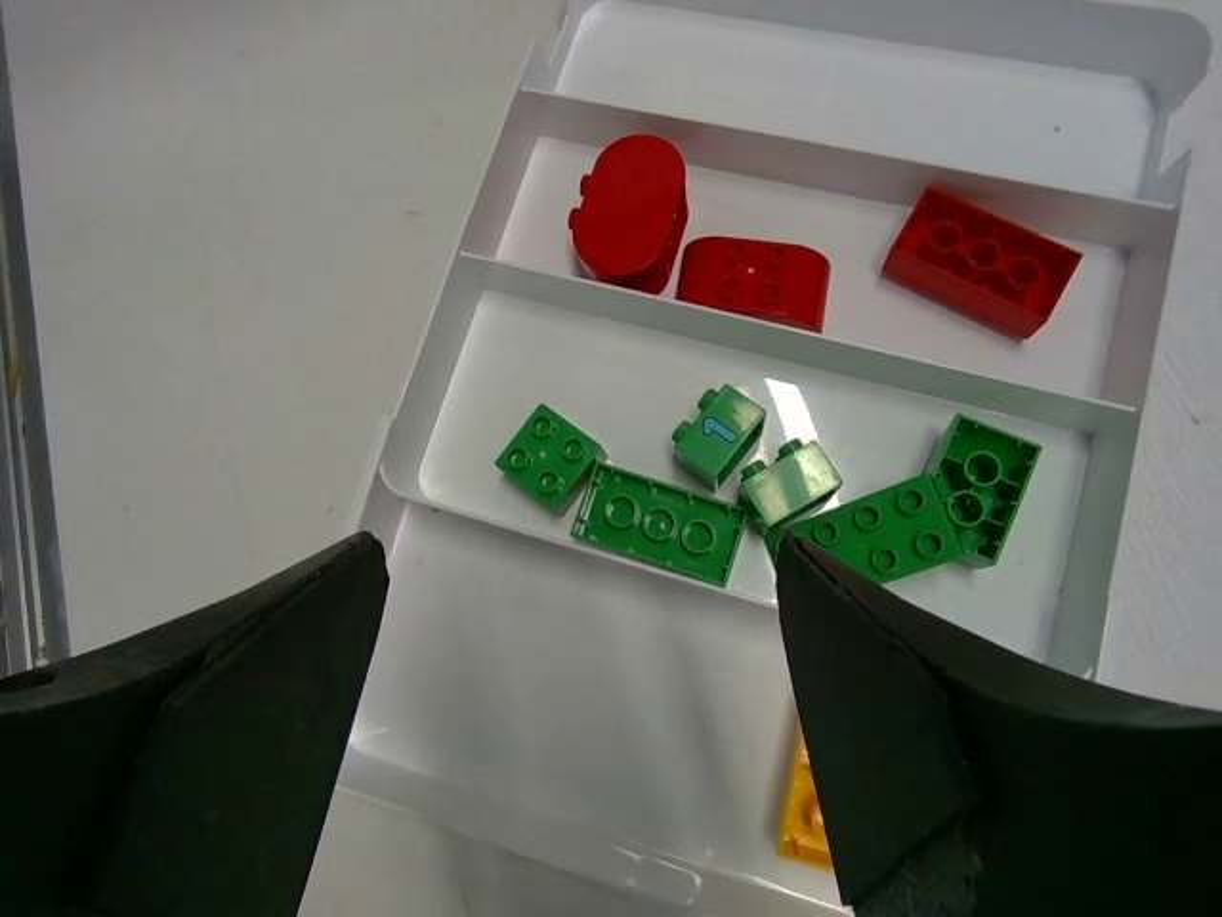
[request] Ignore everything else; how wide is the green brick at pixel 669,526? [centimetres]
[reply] 3.2 cm
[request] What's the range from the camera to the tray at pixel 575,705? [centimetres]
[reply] 29.7 cm
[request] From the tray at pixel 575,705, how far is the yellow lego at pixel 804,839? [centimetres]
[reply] 9.7 cm
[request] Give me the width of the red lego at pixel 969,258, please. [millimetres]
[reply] 37 mm
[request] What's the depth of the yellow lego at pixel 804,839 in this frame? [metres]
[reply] 0.257 m
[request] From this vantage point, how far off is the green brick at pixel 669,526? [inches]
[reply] 11.6 in
